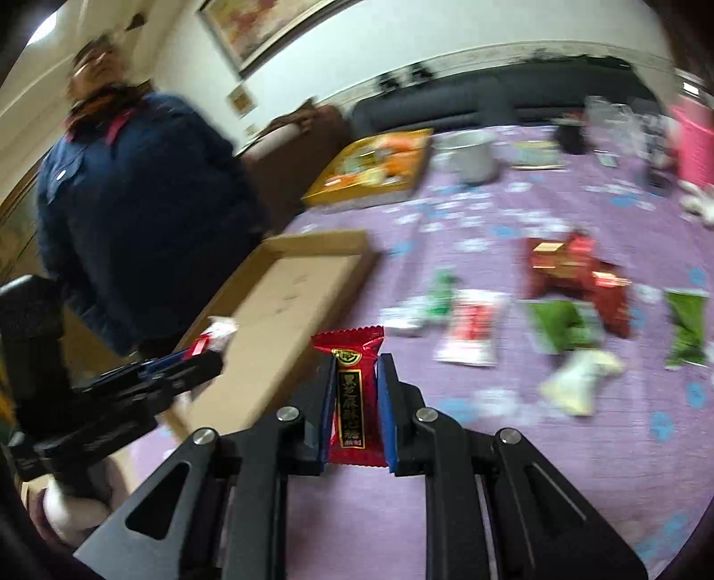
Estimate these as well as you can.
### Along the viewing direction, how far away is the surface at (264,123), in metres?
Roughly 1.996 m

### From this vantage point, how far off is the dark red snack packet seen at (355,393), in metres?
Roughly 0.109 m

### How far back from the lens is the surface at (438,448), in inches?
Roughly 2.4 in

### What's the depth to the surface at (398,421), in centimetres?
Roughly 7.4 cm

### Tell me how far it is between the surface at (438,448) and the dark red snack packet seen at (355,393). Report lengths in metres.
Roughly 0.052 m

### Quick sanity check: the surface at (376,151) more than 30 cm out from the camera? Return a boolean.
True

